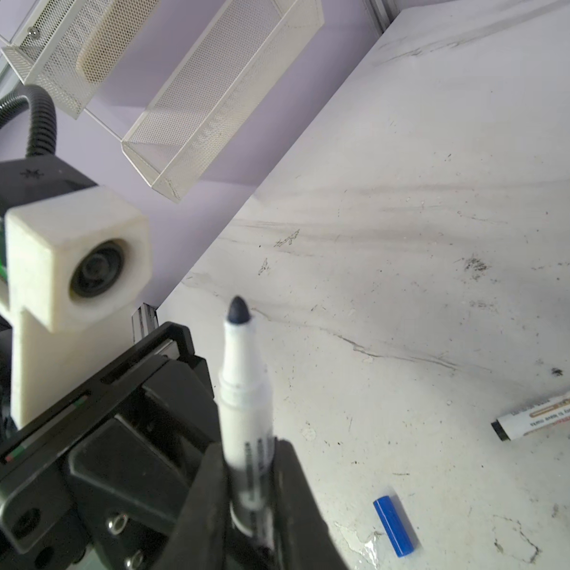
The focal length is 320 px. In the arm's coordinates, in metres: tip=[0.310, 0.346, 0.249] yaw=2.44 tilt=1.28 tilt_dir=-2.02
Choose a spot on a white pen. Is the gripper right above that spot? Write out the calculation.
White pen: pixel (244, 386)
Going straight down, the gripper lands at: (449, 524)
Offset right in the image ≈ 0.024 m (measured parallel to the ground, though from here the point appears left of the landing spot)
Offset up in the image ≈ 0.004 m
Image right, in the arm's axes = (cos(yaw), sin(yaw)) = (cos(2.44), sin(2.44)) = (-0.764, 0.645)
Image up, in the arm's axes = (-sin(yaw), cos(yaw)) = (-0.645, -0.764)
Move = offset right * image right + offset up * image up = 0.024 * (-0.764, 0.645) + 0.004 * (-0.645, -0.764) = (-0.021, 0.012) m
New position = tip + move = (0.310, 0.346) + (-0.021, 0.012) = (0.289, 0.358) m
Length of the move = sqrt((-0.021)^2 + 0.012^2) = 0.024 m
Lined up (within 0.02 m)? 0.024 >= 0.02, so no
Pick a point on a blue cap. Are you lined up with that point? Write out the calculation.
Blue cap: pixel (384, 505)
Going straight down, the gripper lands at: (449, 524)
Offset right in the image ≈ -0.040 m
Offset up in the image ≈ 0.013 m
Image right, in the arm's axes = (cos(yaw), sin(yaw)) = (cos(2.44), sin(2.44)) = (-0.764, 0.645)
Image up, in the arm's axes = (-sin(yaw), cos(yaw)) = (-0.645, -0.764)
Move = offset right * image right + offset up * image up = -0.040 * (-0.764, 0.645) + 0.013 * (-0.645, -0.764) = (0.022, -0.036) m
New position = tip + move = (0.310, 0.346) + (0.022, -0.036) = (0.332, 0.310) m
Length of the move = sqrt(0.022^2 + (-0.036)^2) = 0.042 m
Lined up (within 0.02 m)? 0.042 >= 0.02, so no
